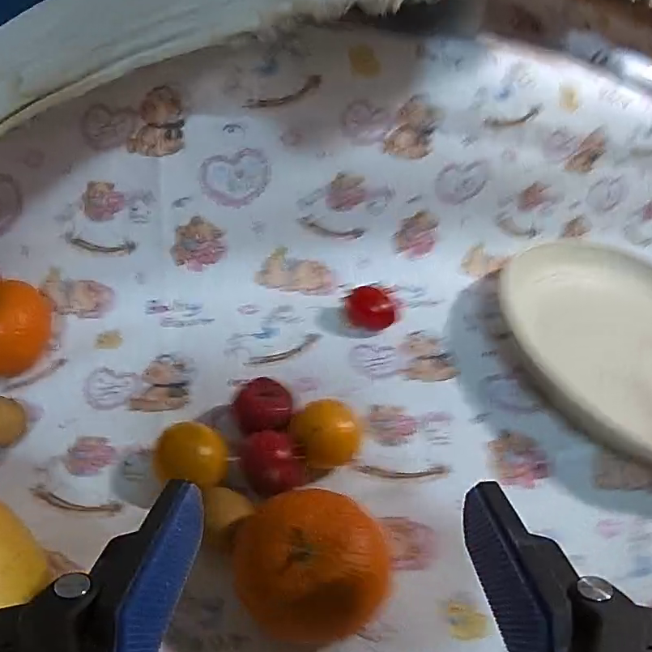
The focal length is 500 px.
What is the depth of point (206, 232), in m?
0.259
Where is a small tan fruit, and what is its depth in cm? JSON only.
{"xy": [0, 419], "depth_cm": 18.1}
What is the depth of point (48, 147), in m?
0.199
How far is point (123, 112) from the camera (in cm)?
20.2
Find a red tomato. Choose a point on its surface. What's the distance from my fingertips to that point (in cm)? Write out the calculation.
Where the fingertips would meet: at (327, 487), depth ≈ 13.1 cm
Red tomato: at (261, 404), depth ≈ 19.9 cm
Forward = object depth - fingertip depth = 19.9 - 13.1 = 6.8 cm
Right of the fingertips ≈ -2.7 cm
Down from the fingertips ≈ -1.6 cm
Total distance = sqrt(forward^2 + right^2 + down^2) = sqrt(6.8^2 + (-2.7)^2 + (-1.6)^2) = 7.5 cm
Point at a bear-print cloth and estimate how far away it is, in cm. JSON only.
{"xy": [198, 214], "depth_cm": 25.1}
